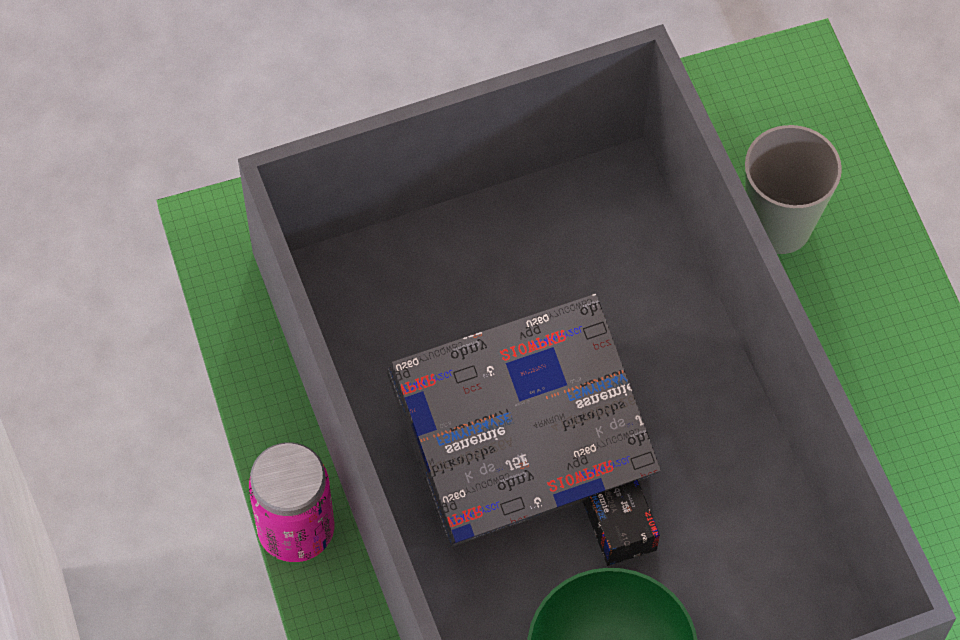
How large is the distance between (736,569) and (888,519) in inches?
7.67

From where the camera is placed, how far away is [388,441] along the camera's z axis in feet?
7.093

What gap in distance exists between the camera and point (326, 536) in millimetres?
2094

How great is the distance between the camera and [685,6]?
11.039 ft

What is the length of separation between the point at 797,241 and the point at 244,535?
3.365 feet

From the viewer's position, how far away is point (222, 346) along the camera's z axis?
2.207 meters

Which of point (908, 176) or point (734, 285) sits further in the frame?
point (908, 176)

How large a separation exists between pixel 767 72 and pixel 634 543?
527mm

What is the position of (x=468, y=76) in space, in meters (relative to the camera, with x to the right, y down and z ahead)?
(-0.016, -0.333, 3.310)

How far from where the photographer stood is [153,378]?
3.100 m

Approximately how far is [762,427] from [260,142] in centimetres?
126.5

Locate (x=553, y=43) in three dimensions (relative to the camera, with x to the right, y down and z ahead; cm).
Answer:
(10.1, -38.1, 333.5)

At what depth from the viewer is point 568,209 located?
89.41 inches

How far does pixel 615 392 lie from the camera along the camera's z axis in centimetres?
210.0

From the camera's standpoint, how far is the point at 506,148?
2230 millimetres

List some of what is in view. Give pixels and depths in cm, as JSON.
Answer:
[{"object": "cup", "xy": [791, 180], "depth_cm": 225.2}]

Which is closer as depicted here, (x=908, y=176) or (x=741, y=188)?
(x=741, y=188)

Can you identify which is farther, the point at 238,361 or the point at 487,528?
the point at 238,361
